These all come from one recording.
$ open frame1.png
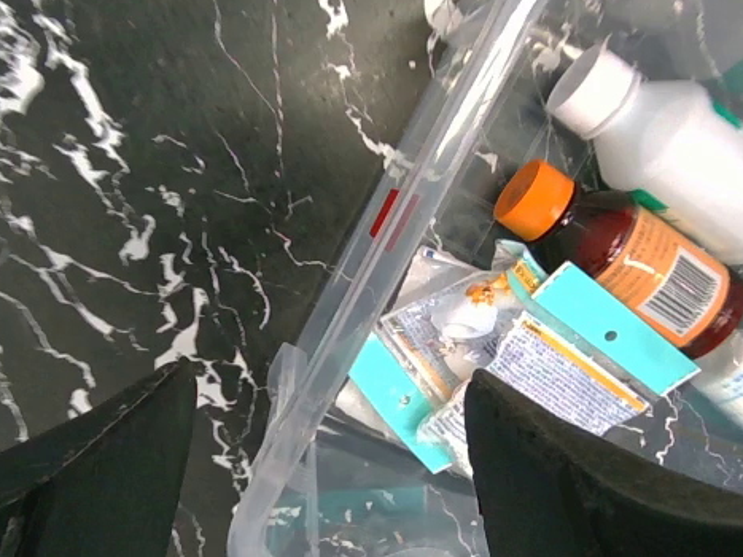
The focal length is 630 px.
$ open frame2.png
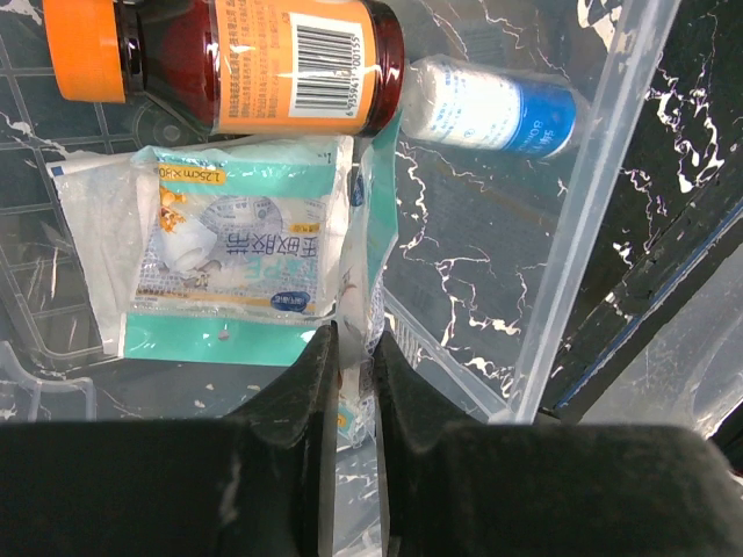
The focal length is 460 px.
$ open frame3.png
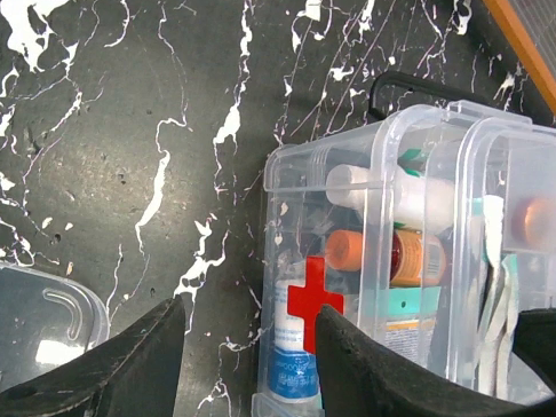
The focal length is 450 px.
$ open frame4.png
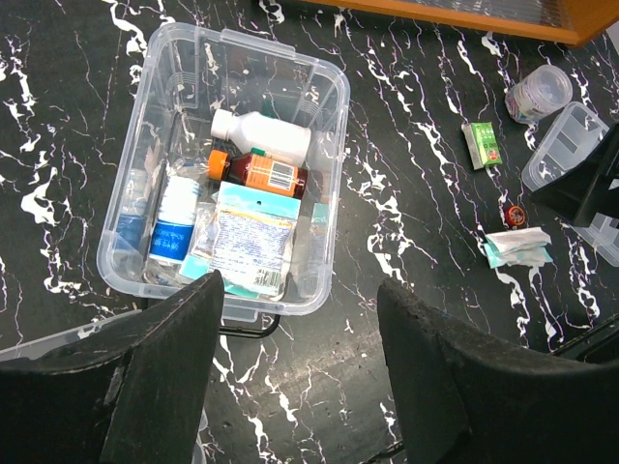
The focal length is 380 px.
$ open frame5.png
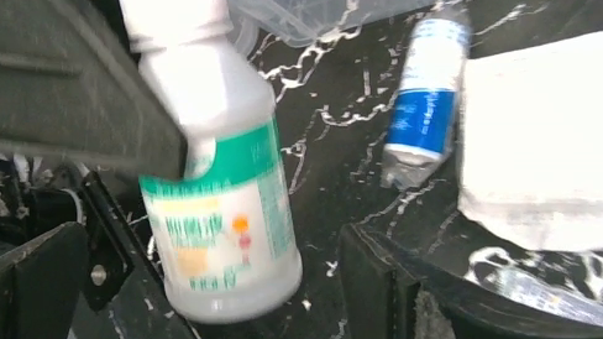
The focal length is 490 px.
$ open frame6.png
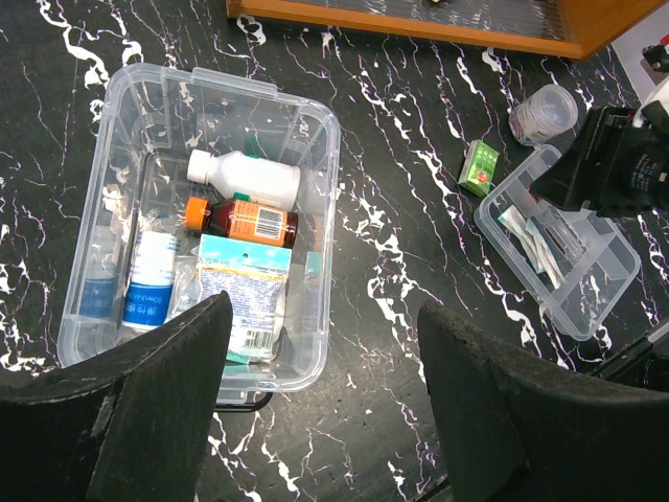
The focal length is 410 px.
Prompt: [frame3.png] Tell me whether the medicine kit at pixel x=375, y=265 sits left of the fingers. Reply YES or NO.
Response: NO

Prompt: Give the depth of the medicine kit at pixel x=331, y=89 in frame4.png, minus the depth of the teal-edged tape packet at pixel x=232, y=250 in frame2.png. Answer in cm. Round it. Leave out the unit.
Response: 16

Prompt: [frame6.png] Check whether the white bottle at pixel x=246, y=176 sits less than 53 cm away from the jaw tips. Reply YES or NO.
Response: YES

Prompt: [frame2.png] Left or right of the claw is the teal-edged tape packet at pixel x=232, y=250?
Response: left

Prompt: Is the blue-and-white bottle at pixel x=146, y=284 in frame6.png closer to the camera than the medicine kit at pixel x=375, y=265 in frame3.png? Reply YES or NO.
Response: NO

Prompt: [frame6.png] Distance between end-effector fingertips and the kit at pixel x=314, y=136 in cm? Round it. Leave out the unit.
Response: 22

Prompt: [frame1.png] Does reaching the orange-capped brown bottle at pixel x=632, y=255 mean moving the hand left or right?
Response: right

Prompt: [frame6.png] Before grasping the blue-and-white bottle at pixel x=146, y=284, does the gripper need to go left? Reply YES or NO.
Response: YES

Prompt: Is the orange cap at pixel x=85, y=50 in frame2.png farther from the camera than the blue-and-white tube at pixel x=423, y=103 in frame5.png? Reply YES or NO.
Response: NO

